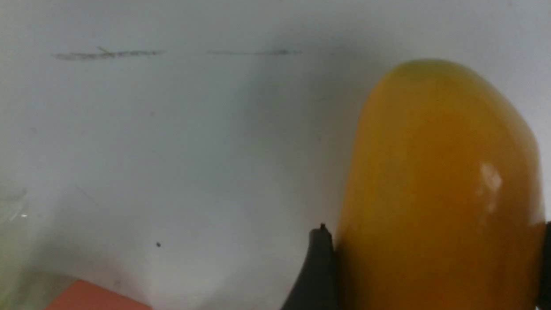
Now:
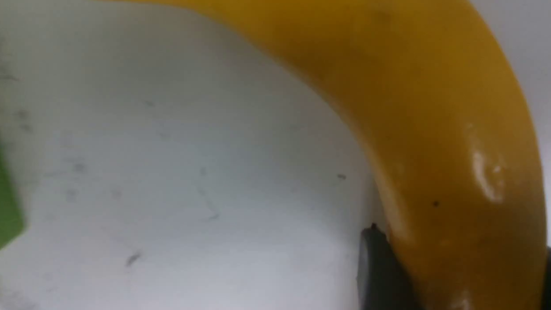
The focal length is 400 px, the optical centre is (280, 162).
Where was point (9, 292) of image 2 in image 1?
out of view
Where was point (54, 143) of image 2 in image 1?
out of view
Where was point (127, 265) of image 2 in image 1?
out of view
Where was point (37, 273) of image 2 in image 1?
out of view
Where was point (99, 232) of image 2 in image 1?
out of view
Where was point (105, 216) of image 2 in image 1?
out of view
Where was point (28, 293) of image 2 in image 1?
out of view
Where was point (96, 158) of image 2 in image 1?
out of view
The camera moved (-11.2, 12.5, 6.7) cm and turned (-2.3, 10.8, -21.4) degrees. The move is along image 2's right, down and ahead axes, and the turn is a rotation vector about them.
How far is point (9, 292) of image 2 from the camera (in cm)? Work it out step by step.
Same point in image 1: out of view, so can't triangulate
Estimated depth ≈ 13.7 cm
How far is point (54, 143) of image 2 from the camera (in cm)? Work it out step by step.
Same point in image 1: out of view, so can't triangulate
Estimated depth ≈ 11.9 cm
